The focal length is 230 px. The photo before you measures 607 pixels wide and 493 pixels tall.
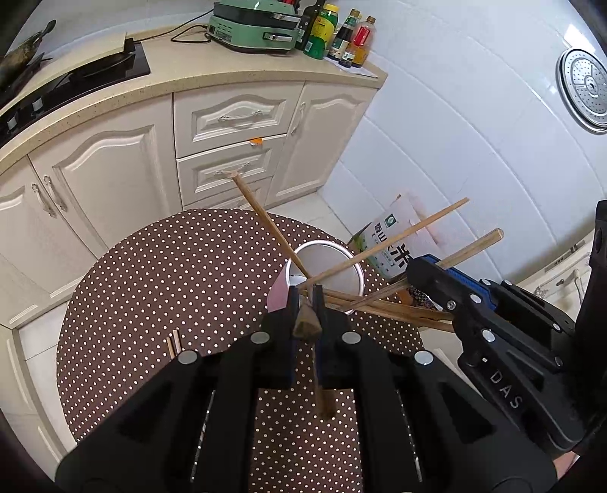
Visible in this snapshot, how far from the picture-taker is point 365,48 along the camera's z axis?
2.428 feet

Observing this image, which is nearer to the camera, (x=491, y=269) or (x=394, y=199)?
(x=491, y=269)

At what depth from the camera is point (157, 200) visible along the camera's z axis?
25.71 inches

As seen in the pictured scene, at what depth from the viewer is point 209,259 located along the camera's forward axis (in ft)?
0.98

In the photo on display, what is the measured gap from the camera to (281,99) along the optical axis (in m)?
0.64

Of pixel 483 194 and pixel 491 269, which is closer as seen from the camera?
pixel 483 194

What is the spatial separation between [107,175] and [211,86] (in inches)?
13.92

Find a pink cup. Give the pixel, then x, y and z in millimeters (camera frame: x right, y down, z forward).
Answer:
[330,256], at (28, 24, 249)

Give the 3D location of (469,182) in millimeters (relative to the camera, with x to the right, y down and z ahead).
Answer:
(626, -193, 712)

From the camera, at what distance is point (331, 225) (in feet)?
4.43

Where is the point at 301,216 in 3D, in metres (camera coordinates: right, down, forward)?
(-0.014, -0.095, 1.313)

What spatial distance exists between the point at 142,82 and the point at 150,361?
0.54 meters

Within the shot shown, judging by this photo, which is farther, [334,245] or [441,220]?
[441,220]

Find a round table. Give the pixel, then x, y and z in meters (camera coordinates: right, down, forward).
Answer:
(159,272), at (-0.191, 0.052, 0.266)

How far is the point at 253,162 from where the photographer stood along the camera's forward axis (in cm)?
82.3

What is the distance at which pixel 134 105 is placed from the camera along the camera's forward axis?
35.8cm

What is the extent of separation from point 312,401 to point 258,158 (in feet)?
2.56

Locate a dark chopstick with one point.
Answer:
(323, 394)

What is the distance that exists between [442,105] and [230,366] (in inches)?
37.96

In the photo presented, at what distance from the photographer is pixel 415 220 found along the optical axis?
790 mm
